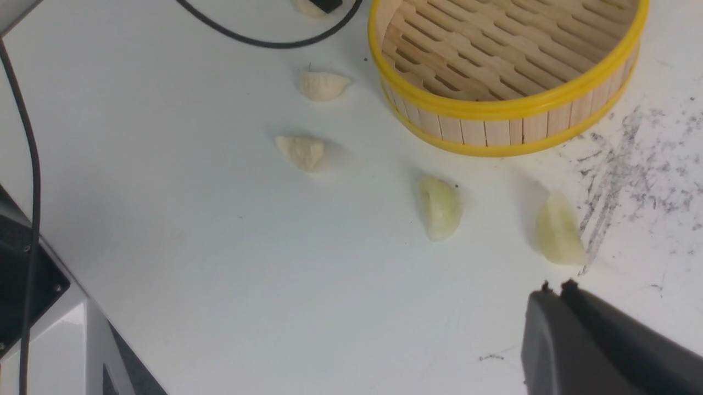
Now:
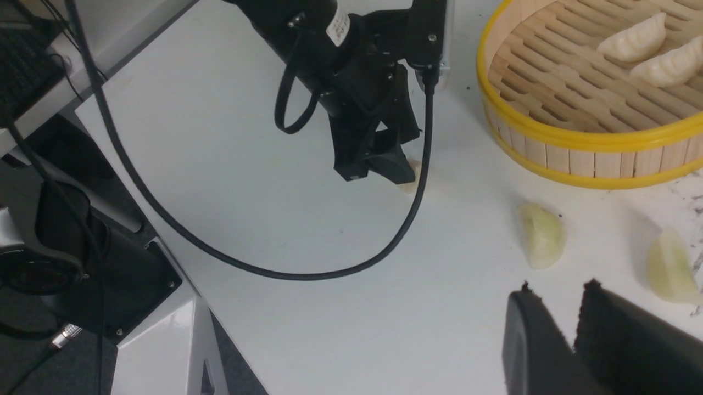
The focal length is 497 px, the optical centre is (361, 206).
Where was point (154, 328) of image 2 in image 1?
[40, 337]
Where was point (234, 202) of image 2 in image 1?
[123, 192]
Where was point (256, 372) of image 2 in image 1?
[154, 374]
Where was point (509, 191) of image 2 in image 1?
[408, 164]
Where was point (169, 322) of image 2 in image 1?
[58, 328]
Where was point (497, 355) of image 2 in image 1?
[400, 331]
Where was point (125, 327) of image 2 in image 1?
[9, 338]
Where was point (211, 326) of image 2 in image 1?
[107, 327]
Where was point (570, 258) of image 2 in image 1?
[467, 227]
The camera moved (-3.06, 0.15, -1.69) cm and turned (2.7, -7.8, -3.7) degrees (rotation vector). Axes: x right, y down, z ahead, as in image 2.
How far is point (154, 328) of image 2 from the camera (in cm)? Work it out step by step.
Match in image 1: (40, 337)
Lens distortion: small
Corrected for the turn = (40, 337) rotated by (-2.7, 7.8, 3.7) degrees = (118, 334)
Shift in x = 118 − 154 = -36 px
Pixels from centre = 118 − 361 = -243 px
Depth = (focal length × move right − pixels from centre × move ahead) / shift = (497 × (-3.06) − (-243) × (-1.69)) / (-36) = (-1520.82 − 410.67) / (-36) = -1931.49 / (-36) = 53.7 cm
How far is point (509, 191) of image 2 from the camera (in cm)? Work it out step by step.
Match in image 1: (408, 164)
Lens distortion: small
Corrected for the turn = (408, 164) rotated by (-2.7, 7.8, 3.7) degrees = (479, 192)
Shift in x = 479 − 509 = -30 px
Pixels from centre = 479 − 361 = 118 px
Depth = (focal length × move right − pixels from centre × move ahead) / shift = (497 × (-3.06) − 118 × (-1.69)) / (-30) = (-1520.82 − (-199.42)) / (-30) = -1321.4 / (-30) = 44.0 cm
